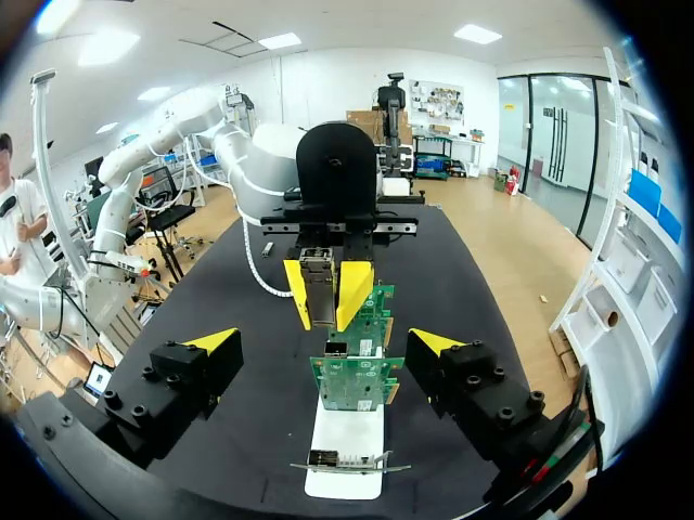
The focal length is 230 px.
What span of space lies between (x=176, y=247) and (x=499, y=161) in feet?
17.86

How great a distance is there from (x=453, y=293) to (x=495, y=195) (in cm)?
339.1

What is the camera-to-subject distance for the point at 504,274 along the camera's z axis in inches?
55.24

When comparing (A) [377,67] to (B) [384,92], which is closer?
(B) [384,92]

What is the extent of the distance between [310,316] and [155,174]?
2904mm

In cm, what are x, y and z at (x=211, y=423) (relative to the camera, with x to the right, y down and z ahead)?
(-15.6, 22.0, 20.3)

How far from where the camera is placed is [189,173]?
379.7cm

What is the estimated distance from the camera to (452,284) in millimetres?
393

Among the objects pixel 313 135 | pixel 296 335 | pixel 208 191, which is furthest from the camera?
pixel 208 191

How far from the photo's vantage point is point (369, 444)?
0.18 meters

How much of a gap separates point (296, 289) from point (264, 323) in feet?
0.88

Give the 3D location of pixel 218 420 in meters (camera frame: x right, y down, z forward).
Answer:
(-0.147, 0.217, 0.208)

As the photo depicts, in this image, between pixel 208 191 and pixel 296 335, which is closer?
pixel 296 335

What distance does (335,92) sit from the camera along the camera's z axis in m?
3.12

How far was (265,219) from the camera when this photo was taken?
19.7 cm

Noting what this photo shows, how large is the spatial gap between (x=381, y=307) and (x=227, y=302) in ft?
1.04

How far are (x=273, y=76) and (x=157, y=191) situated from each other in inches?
104.60

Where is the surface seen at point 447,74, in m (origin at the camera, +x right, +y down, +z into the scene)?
(1.989, -3.118, 2.695)

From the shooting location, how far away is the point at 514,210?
7.628ft

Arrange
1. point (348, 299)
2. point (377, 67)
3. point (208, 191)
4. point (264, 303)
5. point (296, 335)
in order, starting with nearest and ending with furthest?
point (348, 299) < point (296, 335) < point (264, 303) < point (377, 67) < point (208, 191)

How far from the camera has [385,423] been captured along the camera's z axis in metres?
0.21

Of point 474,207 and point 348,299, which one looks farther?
point 474,207

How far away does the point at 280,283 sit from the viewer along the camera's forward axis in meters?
0.44
